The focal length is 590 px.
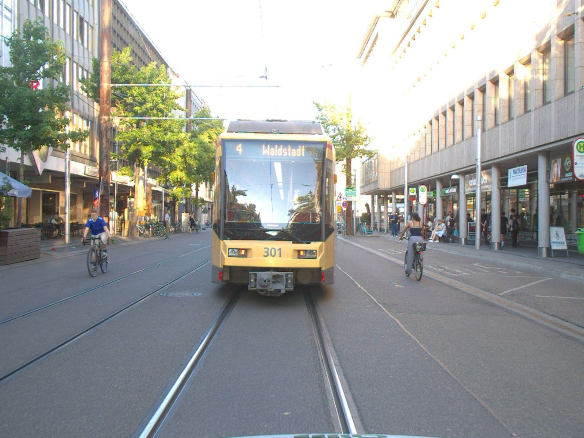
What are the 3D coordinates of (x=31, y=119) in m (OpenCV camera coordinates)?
(-9.07, -3.29, 20.78)

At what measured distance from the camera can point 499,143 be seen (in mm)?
25570

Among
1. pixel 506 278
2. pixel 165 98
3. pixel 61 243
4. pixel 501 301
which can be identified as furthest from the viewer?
pixel 165 98

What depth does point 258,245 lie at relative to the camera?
32.8 feet

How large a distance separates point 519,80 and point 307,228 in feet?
56.1

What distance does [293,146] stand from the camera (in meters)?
10.7

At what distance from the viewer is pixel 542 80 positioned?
22.0 meters

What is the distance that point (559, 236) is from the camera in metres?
22.2

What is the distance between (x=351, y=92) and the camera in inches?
2096

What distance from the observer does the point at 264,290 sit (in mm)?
9696

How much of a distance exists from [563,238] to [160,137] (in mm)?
22758

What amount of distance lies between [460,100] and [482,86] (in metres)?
3.49

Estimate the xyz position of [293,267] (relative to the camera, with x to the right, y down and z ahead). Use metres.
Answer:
(0.02, 0.77, 9.87)

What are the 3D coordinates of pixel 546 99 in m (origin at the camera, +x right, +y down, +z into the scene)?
(9.62, -4.31, 21.95)

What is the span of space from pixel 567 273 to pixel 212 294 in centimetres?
959

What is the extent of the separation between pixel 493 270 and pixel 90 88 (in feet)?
88.0

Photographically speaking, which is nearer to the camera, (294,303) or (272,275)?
(272,275)

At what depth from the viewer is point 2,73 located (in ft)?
69.8

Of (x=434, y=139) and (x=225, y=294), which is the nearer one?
(x=225, y=294)

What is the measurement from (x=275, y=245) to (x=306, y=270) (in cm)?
110

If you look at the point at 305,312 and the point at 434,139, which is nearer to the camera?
the point at 305,312

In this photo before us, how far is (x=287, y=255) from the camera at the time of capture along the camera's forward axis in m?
9.94

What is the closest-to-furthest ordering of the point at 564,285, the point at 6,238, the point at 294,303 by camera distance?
the point at 294,303, the point at 564,285, the point at 6,238
